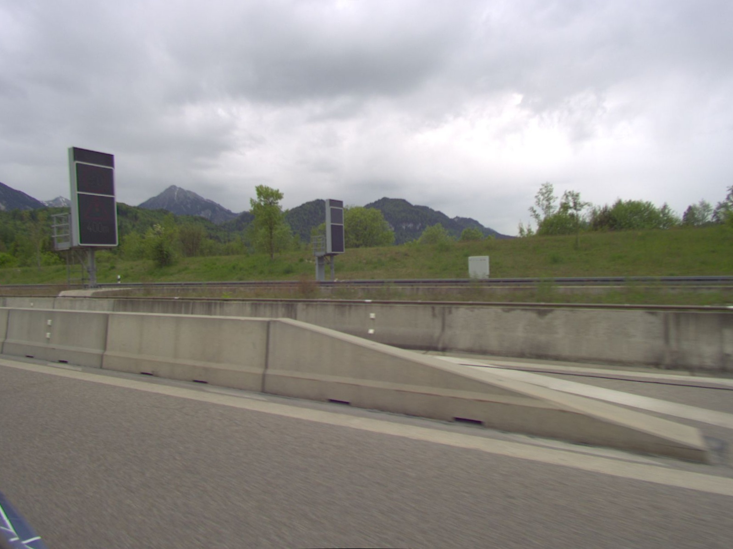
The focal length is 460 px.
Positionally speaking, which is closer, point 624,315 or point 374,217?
point 624,315

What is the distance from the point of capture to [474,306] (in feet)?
27.3

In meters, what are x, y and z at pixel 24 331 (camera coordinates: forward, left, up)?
(8.72, 6.64, -1.08)

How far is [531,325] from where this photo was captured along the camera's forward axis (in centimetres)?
782

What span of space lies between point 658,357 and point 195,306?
10.2 m

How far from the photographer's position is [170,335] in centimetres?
668

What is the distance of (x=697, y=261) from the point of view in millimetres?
25394

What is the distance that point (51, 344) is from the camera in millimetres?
8139

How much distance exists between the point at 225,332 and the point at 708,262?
27208 millimetres

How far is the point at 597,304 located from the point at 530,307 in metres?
1.05

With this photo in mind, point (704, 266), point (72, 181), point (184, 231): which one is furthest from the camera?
point (184, 231)

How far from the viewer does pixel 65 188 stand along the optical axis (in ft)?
48.6

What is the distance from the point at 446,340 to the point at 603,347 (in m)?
2.55

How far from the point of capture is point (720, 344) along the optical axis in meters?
6.57

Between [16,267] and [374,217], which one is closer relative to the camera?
[374,217]

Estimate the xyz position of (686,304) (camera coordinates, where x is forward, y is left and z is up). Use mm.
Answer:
(7004, -4823, -433)

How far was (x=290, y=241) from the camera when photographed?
47701mm

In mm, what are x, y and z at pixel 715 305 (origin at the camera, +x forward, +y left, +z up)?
(6884, -5169, -445)

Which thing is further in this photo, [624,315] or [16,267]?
[16,267]

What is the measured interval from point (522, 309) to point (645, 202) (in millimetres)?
41067

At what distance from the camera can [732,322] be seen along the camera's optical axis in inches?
258

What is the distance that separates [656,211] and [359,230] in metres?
27.1

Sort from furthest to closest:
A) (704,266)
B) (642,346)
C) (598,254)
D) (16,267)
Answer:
(16,267) → (598,254) → (704,266) → (642,346)
